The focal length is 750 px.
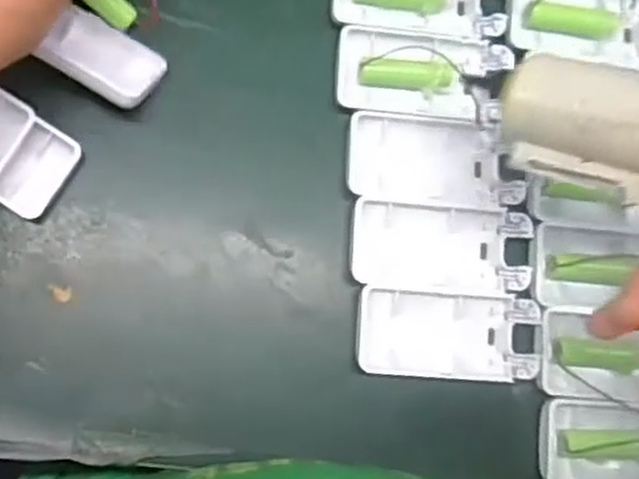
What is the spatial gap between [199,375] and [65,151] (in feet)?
0.43

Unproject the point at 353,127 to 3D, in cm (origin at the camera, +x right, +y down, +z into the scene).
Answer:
(1.7, -5.8, 39.6)

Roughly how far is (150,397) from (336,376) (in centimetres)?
9.6

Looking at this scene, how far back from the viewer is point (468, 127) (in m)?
0.42

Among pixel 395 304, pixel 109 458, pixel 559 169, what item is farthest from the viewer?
pixel 395 304

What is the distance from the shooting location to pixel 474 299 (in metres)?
0.41

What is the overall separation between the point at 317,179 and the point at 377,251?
49 mm

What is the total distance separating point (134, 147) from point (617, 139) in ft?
0.74

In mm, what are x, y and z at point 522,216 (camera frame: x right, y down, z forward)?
(105, -12, 411)

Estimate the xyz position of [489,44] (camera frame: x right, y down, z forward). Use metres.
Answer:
(0.091, -0.105, 0.420)

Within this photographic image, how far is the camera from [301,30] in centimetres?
40.7

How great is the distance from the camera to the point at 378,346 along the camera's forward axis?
0.39 metres

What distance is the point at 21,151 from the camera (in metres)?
0.36

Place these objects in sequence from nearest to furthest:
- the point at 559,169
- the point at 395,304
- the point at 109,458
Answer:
the point at 559,169 → the point at 109,458 → the point at 395,304

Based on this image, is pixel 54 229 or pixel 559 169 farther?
pixel 54 229

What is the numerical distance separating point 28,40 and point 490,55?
24.5cm

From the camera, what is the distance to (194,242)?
0.38 meters

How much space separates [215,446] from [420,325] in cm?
12.3

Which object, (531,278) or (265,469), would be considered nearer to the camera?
(265,469)

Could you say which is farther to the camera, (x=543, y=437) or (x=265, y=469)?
(x=543, y=437)

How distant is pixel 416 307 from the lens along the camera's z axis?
0.40 meters

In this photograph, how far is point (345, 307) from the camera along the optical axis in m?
0.40

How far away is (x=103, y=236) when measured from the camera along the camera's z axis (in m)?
0.37
